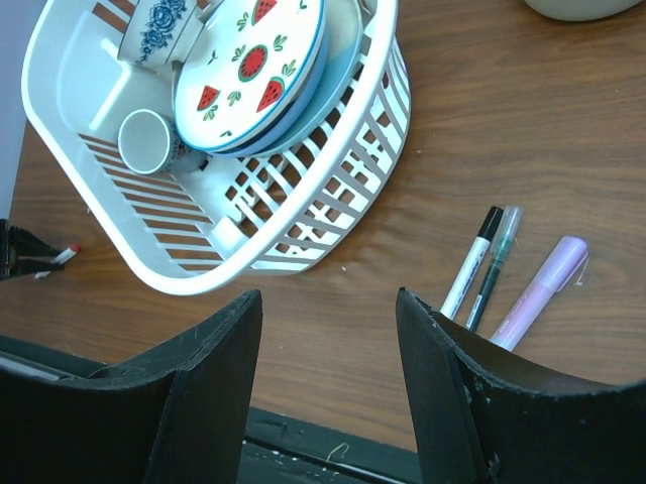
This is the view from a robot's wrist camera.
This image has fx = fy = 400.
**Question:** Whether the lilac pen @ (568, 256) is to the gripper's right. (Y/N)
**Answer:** Y

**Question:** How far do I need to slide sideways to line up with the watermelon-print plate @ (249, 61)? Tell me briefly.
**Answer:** For the watermelon-print plate @ (249, 61): 8.1 centimeters left.

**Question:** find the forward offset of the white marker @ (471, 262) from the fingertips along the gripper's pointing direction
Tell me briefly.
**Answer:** 13.2 centimeters more.

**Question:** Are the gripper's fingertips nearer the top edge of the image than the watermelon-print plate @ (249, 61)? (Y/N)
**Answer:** N.

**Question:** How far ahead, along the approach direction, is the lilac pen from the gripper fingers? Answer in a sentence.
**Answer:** It's 11.2 centimeters.

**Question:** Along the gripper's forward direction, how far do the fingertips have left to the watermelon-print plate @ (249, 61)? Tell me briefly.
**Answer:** 31.7 centimeters or so.

